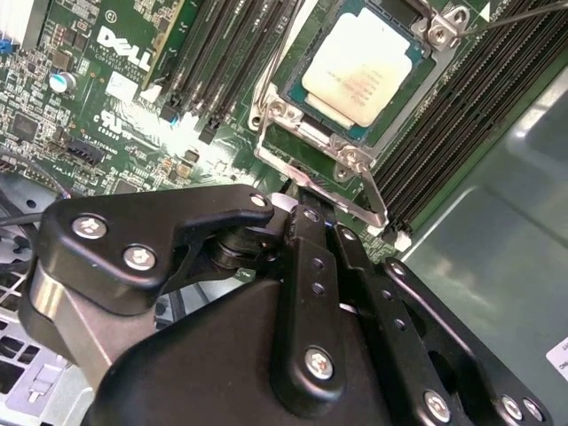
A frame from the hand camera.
> Can you estimate how far the seated cpu @ (358, 67) is from the surface at (433, 117)?
51 mm
> the camera and the seated cpu @ (358, 67) less than 100 mm apart? Yes or no?
no
> Could you estimate how far the surface at (432, 304) is from the camera?
109 mm
> Please report the distance between the lens and the surface at (70, 393).
157 mm
> Of the surface at (433, 117) and the surface at (180, 235), which is a longer way from the camera?
the surface at (433, 117)
> How far are the surface at (70, 393) and the surface at (532, 177) from each other?
239 mm
> How far does the camera sit from the surface at (179, 71)?
171 mm
> Now find how far the surface at (179, 71) is from the surface at (180, 235).
115 mm
